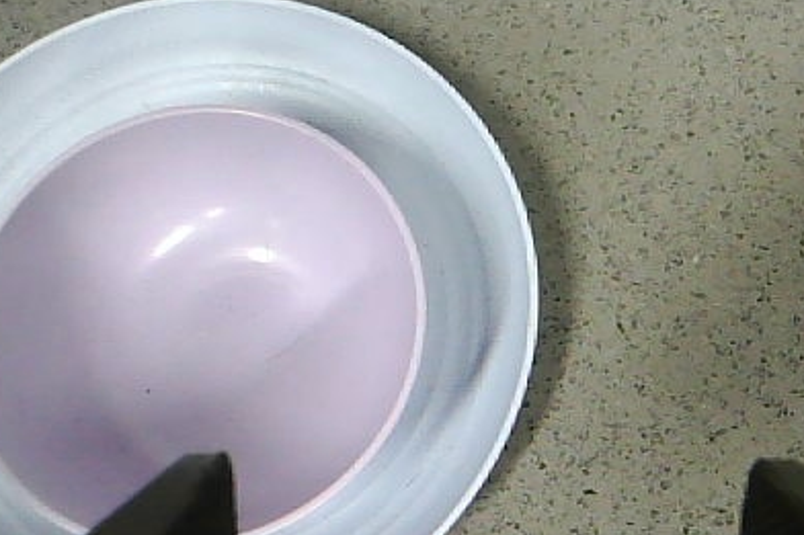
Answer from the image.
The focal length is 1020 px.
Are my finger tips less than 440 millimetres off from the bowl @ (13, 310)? Yes.
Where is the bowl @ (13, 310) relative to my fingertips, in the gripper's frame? 145 millimetres left / 52 millimetres down / 188 millimetres forward.
